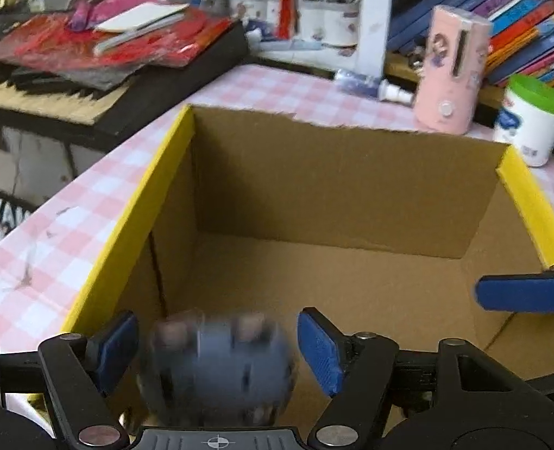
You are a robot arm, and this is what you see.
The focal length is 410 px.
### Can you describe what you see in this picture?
My black and blue gripper is over an open brown cardboard box with yellow edges on a pink checked cloth, with a keyboard instrument and various items around it.

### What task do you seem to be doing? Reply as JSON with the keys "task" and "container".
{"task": "putting a dark object into a box or taking it out", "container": "cardboard box"}

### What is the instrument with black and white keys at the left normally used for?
Playing music

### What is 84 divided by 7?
12

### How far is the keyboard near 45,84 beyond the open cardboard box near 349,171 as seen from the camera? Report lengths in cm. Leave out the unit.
21.4

